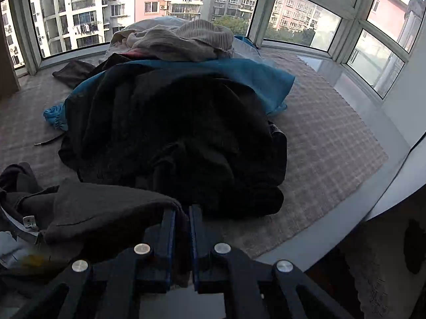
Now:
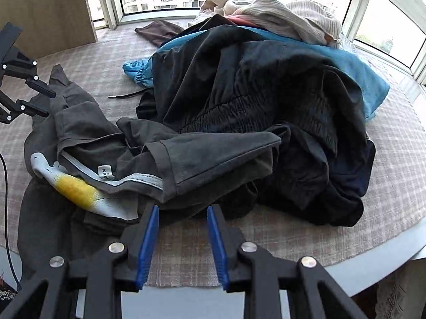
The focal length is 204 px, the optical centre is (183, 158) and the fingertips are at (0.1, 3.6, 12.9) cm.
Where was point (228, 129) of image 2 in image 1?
[129, 157]
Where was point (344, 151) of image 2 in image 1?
[251, 148]
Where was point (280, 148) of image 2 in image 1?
[177, 162]
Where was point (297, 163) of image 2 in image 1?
[198, 171]
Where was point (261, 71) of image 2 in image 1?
[150, 101]
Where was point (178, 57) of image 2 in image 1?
[83, 101]
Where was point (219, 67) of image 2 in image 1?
[115, 104]
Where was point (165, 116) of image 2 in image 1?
[81, 156]
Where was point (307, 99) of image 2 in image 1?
[198, 113]
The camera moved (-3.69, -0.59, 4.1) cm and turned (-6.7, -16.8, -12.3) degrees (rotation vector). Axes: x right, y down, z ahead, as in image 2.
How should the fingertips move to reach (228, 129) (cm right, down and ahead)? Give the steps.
In image 1: (129, 157)
Lens distortion: small
Corrected for the turn = (129, 157) rotated by (6.7, 16.8, 12.3) degrees = (193, 129)
Shift in x = 193 − 228 = -35 px
Pixels from centre = 193 − 183 = 10 px
Depth = (focal length × move right − pixels from centre × move ahead) ÷ shift = (204 × (-3.69) − 10 × 4.1) ÷ (-35) = (-752.76 − 41) ÷ (-35) = -793.76 ÷ (-35) = 22.7 cm
Right of the camera ≈ 5.2 cm
Down from the camera ≈ -3.3 cm
From the fingertips = (right, down, depth) − fingertips = (5.2, -3.3, 22.7) − (0.1, 3.6, 12.9) = (5.1, -6.9, 9.8) cm
Between the fingers? no
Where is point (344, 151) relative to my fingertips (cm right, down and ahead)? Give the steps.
In image 1: (251, 148)
Lens distortion: too large to triangulate
Depth by eye ≈ 22.4 cm
Right of the camera ≈ 23.0 cm
Down from the camera ≈ -1.0 cm
From the fingertips = (right, down, depth) − fingertips = (23.0, -1.0, 22.4) − (0.1, 3.6, 12.9) = (22.9, -4.6, 9.5) cm
Between the fingers? no
